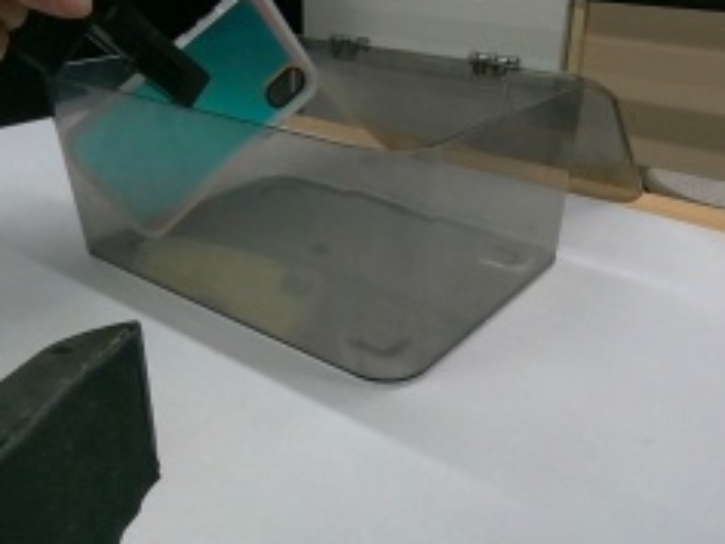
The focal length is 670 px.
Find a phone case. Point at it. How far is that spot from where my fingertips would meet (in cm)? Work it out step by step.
Where the fingertips would meet: pixel (457, 342), depth ≈ 11.2 cm
Phone case: pixel (148, 145), depth ≈ 29.2 cm
Ahead = object depth - fingertip depth = 29.2 - 11.2 = 18.0 cm
Right of the fingertips ≈ -12.1 cm
Down from the fingertips ≈ -7.6 cm
Distance = √(ahead² + right² + down²) = √(18.0² + (-12.1)² + (-7.6)²) = 23.0 cm
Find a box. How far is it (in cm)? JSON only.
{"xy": [364, 232], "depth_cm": 23.9}
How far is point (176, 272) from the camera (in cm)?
32.1
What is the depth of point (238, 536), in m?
0.205
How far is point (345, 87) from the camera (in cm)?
42.7
